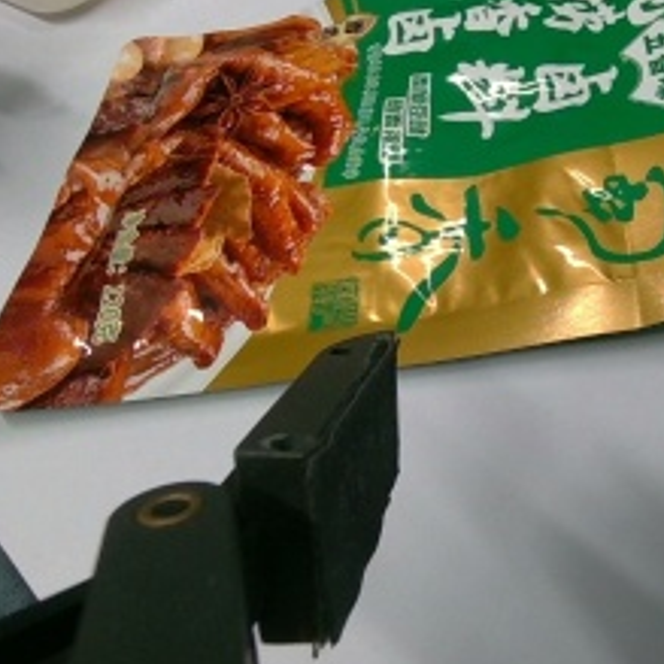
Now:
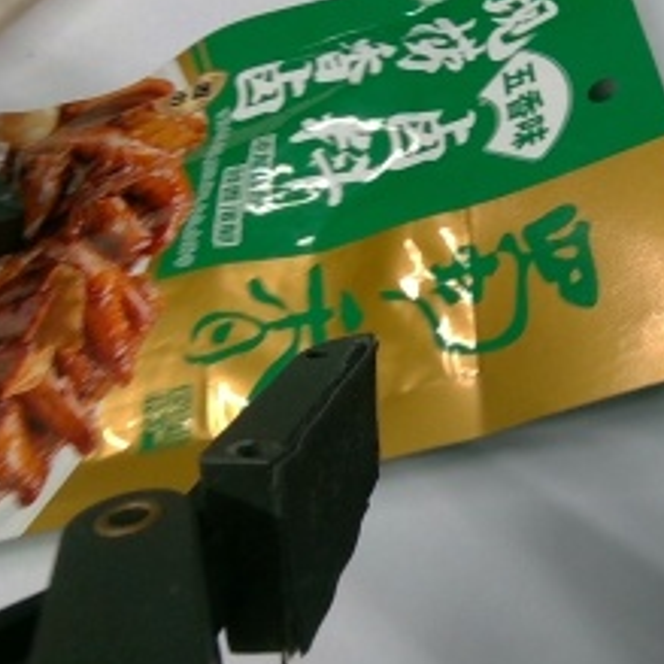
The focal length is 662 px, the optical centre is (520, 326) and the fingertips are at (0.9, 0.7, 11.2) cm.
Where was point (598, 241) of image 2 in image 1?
out of view
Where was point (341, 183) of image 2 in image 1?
[492, 119]
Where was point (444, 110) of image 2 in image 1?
[586, 64]
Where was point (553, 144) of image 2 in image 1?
out of view
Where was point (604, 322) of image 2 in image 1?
out of view
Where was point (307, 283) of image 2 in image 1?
[466, 200]
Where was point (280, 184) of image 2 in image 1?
[437, 116]
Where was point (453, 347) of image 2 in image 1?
[608, 256]
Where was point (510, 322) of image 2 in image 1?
[662, 238]
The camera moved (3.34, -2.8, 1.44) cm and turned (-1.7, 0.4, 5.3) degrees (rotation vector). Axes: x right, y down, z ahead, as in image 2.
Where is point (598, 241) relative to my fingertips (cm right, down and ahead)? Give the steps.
Match in image 1: out of view, so can't triangulate
Depth by eye ≈ 15.1 cm
Right of the camera = (x − centre x) × depth ÷ focal length = (598 − 520) × 15.1 ÷ 662 = 1.8 cm
Down from the camera = (y − centre y) × depth ÷ focal length = (241 − 326) × 15.1 ÷ 662 = -1.9 cm
Offset = (right, down, depth) − fingertips = (1.8, -1.9, 15.1) − (0.9, 0.7, 11.2) = (0.9, -2.6, 3.9) cm
Between the fingers? no
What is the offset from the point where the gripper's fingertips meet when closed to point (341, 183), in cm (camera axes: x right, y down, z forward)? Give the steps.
Match in image 1: (492, 119)
Lens distortion: small
With the camera's turn undone = (492, 119) rotated by (1.7, -0.4, -5.3) degrees = (467, 101)
Parallax in x = 467 − 341 = 126 px
Pixels from centre = 467 − 520 = -53 px
Depth = (focal length × move right − pixels from centre × move ahead) ÷ parallax = (662 × 3.34 − (-53) × 1.44) ÷ 126 = (2211.08 − (-76.32)) ÷ 126 = 2287.4 ÷ 126 = 18.2 cm
Right of the camera = (x − centre x) × depth ÷ focal length = (341 − 520) × 18.2 ÷ 662 = -4.9 cm
Down from the camera = (y − centre y) × depth ÷ focal length = (183 − 326) × 18.2 ÷ 662 = -3.9 cm
Offset = (right, down, depth) − fingertips = (-4.9, -3.9, 18.2) − (0.9, 0.7, 11.2) = (-5.8, -4.6, 7.0) cm
Between the fingers? no
